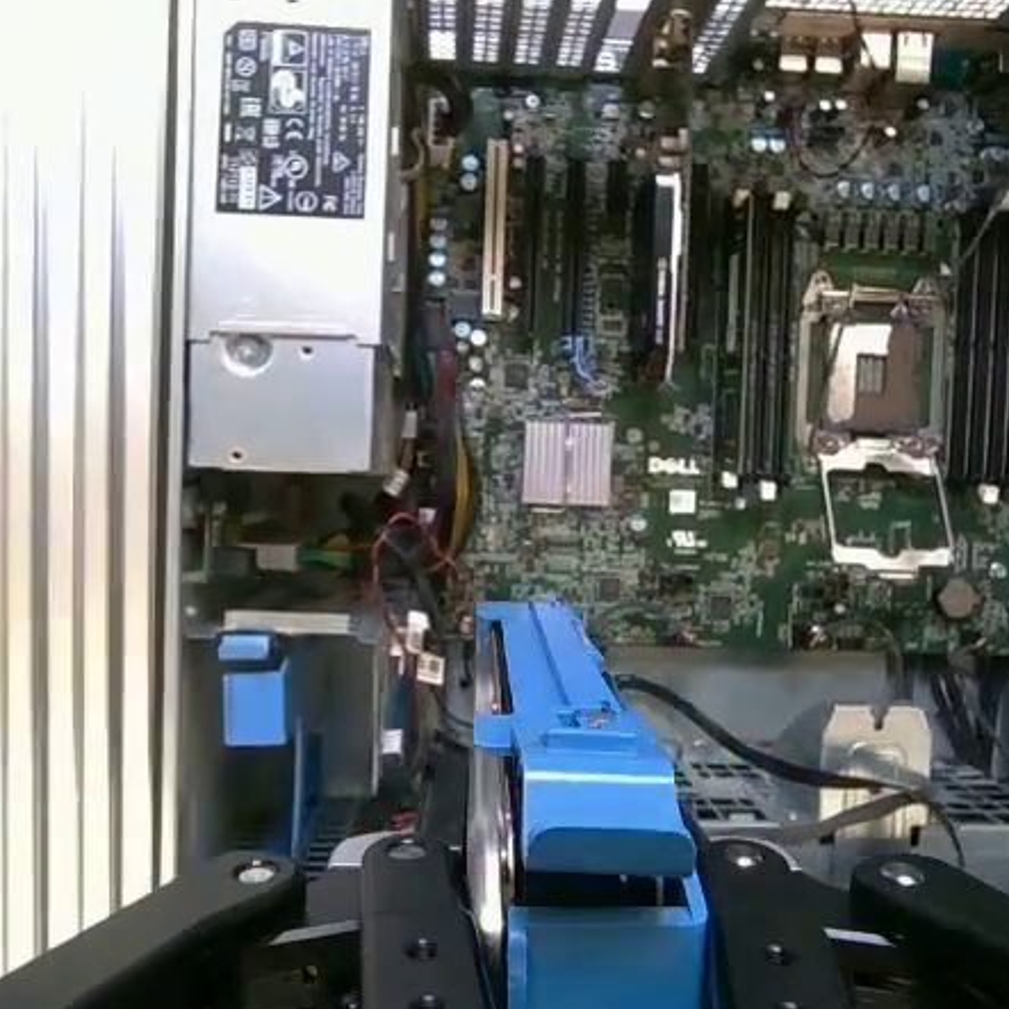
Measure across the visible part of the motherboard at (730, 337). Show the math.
Actual size ≈ 28.9 cm
Edges: (720, 642), (740, 80)
Size in the image = √((740 − 720)² + (642 − 80)²) = 562 px
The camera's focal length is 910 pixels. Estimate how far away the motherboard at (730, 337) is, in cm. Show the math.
Distance from the camera = focal length × actual size / size in the image = 910 × 28.9 / 562 = 46.8 cm
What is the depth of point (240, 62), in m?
0.30
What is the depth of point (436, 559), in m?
0.41
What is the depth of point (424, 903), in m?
0.10
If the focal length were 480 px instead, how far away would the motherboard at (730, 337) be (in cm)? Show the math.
Distance from the camera = focal length × actual size / size in the image = 480 × 28.9 / 562 = 24.7 cm
